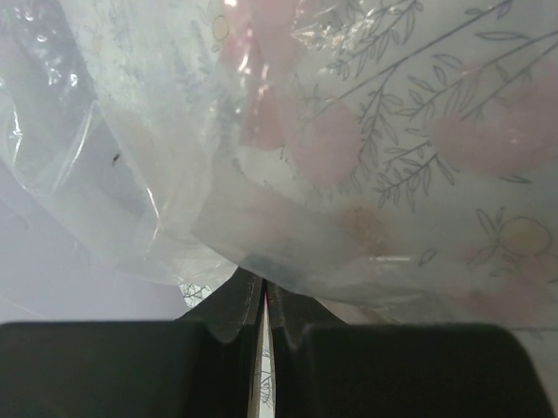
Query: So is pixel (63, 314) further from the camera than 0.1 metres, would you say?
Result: Yes
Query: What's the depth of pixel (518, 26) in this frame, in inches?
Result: Roughly 3 inches from the viewpoint.
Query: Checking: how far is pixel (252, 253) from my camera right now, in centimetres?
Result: 14 centimetres from the camera.
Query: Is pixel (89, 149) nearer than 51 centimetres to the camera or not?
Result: Yes
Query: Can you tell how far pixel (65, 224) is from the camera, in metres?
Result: That's 0.24 metres.
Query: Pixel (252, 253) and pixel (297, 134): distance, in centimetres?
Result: It's about 5 centimetres.
